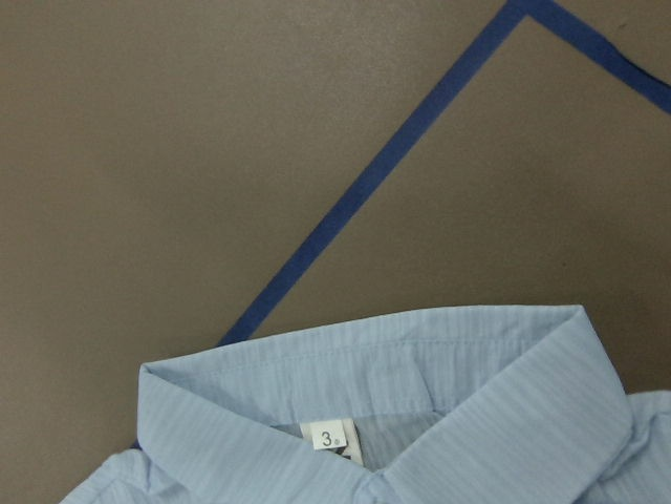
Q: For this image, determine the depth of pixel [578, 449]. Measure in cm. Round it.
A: approximately 18 cm
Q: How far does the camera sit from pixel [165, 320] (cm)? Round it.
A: approximately 24 cm
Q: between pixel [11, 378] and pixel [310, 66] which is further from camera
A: pixel [11, 378]
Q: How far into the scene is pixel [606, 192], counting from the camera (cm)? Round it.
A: approximately 19 cm
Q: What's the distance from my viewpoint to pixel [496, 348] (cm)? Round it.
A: approximately 20 cm
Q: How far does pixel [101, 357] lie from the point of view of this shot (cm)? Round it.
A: approximately 25 cm
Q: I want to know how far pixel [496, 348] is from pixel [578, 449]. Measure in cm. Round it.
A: approximately 5 cm
